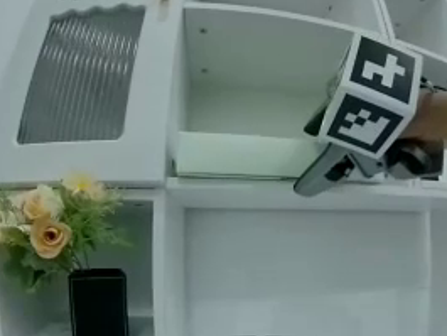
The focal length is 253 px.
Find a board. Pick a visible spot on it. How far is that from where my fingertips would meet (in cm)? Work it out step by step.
Where the fingertips would meet: pixel (272, 325), depth ≈ 11.0 cm
Board: pixel (228, 154), depth ≈ 33.6 cm
Ahead = object depth - fingertip depth = 33.6 - 11.0 = 22.6 cm
Right of the fingertips ≈ -4.3 cm
Down from the fingertips ≈ -12.5 cm
Distance = √(ahead² + right² + down²) = √(22.6² + (-4.3)² + (-12.5)²) = 26.2 cm
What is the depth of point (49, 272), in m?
0.281
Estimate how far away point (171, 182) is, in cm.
33.1
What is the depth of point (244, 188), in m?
0.349
